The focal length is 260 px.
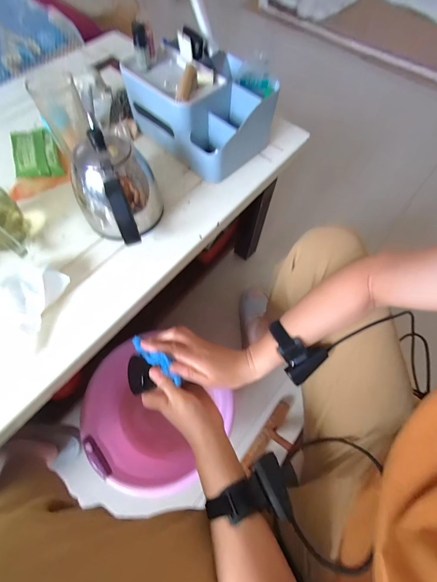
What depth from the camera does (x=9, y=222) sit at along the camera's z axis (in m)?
0.41

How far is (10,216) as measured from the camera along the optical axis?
16.24 inches

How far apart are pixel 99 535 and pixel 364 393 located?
14.69 inches

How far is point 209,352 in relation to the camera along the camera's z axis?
0.39 meters

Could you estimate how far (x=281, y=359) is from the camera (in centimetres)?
38.9

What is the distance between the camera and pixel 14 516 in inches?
10.00

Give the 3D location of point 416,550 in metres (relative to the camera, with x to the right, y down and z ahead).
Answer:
(0.141, 0.185, 0.188)

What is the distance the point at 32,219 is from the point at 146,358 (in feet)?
1.05

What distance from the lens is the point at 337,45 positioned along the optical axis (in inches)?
77.16

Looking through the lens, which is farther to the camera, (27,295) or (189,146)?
(189,146)

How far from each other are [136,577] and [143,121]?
26.30 inches

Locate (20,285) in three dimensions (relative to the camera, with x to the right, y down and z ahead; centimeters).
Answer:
(-28.1, -0.8, 37.3)

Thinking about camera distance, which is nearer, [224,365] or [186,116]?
[224,365]

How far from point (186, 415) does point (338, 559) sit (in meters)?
0.22

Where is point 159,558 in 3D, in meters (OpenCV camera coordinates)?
(-0.060, 0.273, 0.269)

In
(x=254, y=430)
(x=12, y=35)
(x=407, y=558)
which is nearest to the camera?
(x=407, y=558)

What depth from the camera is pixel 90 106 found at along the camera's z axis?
1.730 ft

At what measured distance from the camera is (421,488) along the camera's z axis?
215mm

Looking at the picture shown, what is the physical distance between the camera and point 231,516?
296 millimetres

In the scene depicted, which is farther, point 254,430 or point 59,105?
point 254,430

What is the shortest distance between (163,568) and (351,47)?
2.79m

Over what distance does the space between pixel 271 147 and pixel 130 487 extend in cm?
78.6

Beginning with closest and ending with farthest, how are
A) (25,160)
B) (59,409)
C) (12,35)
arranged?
(25,160) → (59,409) → (12,35)
